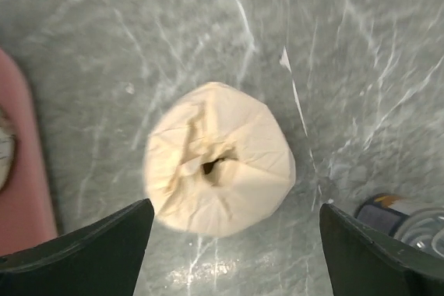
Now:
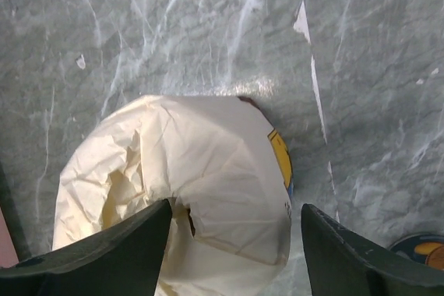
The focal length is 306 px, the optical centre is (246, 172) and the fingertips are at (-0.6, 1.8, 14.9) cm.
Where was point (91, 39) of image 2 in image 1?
[138, 73]
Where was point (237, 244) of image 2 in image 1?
[265, 165]
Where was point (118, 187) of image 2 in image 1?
[192, 131]
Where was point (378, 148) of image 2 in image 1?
[342, 137]
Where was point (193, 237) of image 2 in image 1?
[240, 164]
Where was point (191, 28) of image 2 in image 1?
[211, 64]
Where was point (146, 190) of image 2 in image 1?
[208, 134]
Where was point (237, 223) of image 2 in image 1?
[266, 154]
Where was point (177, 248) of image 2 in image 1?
[230, 172]
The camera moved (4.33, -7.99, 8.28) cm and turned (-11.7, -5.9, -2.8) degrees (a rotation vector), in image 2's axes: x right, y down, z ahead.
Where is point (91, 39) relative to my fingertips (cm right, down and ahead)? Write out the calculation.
Same point in image 1: (138, 73)
Lens distortion: small
Corrected for the turn = (138, 73) rotated by (11.7, 5.9, 2.8) degrees = (171, -2)
Disparity in x = 171 - 91 = 80 px
Pixels from centre = 171 - 246 = -75 px
Depth = (focal length * move right - pixels from centre * move ahead) / disparity = (306 * 4.33 - (-75) * 8.28) / 80 = (1324.98 - (-621)) / 80 = 1945.98 / 80 = 24.3 cm
Right of the camera ~ -12.5 cm
Down from the camera ~ -10.7 cm
From the fingertips = (right, down, depth) - fingertips = (-12.5, -10.7, 24.3) - (-0.6, 1.8, 14.9) = (-11.9, -12.5, 9.4) cm
Between the fingers? no
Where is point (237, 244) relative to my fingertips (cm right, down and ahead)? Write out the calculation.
Same point in image 1: (265, 165)
Lens distortion: small
Corrected for the turn = (265, 165) rotated by (11.7, 5.9, 2.8) degrees = (300, 103)
Disparity in y = 103 - 244 = -141 px
Pixels from centre = 103 - 172 = -69 px
Depth = (focal length * move down - pixels from centre * move ahead) / disparity = (306 * (-7.99) - (-69) * 8.28) / (-141) = (-2444.94 - (-571.32)) / (-141) = -1873.62 / (-141) = 13.3 cm
Right of the camera = (x - centre x) * depth / focal length = (237 - 246) * 13.3 / 306 = -0.4 cm
Down from the camera = (y - centre y) * depth / focal length = (244 - 172) * 13.3 / 306 = 3.1 cm
From the fingertips = (right, down, depth) - fingertips = (-0.4, 3.1, 13.3) - (-0.6, 1.8, 14.9) = (0.2, 1.3, -1.6) cm
Between the fingers? yes
